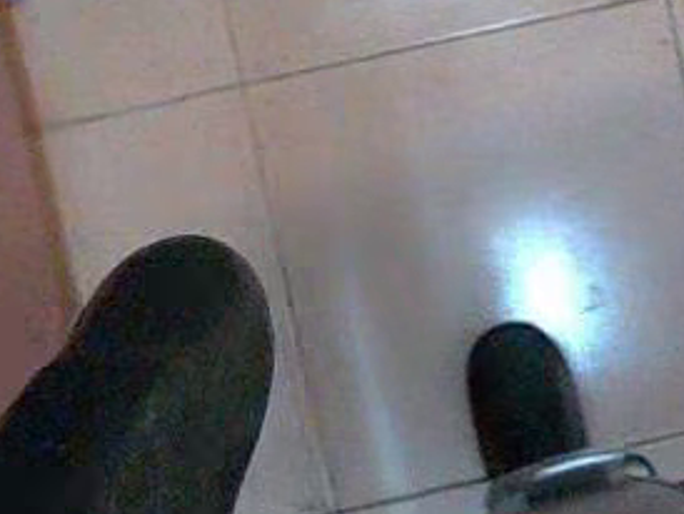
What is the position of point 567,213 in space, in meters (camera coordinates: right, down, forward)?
(0.149, -0.029, 0.651)

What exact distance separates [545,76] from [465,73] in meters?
0.05

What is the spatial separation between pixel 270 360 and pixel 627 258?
0.58 meters

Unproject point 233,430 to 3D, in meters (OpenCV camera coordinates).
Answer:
(-0.009, 0.016, 0.092)

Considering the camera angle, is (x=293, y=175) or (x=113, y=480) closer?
(x=113, y=480)

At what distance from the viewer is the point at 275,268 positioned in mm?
675

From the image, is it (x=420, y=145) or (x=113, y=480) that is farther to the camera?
(x=420, y=145)

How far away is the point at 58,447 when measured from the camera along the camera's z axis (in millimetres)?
72

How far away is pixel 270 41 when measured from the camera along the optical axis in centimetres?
67.5

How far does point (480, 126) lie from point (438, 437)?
0.21 metres

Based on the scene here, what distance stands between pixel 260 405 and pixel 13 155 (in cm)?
59.6

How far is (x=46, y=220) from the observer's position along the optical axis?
686 millimetres

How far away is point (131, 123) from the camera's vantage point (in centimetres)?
68.5

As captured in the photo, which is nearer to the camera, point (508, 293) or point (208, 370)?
point (208, 370)

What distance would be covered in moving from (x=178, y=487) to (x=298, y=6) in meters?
0.62

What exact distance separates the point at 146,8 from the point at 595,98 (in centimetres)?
30.0

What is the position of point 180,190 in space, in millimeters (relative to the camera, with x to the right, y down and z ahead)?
(-102, -43, 680)

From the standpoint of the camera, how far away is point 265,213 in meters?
0.67

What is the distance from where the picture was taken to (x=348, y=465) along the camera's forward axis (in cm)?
66.8

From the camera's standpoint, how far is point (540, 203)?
2.143 ft

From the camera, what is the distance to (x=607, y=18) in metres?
0.65
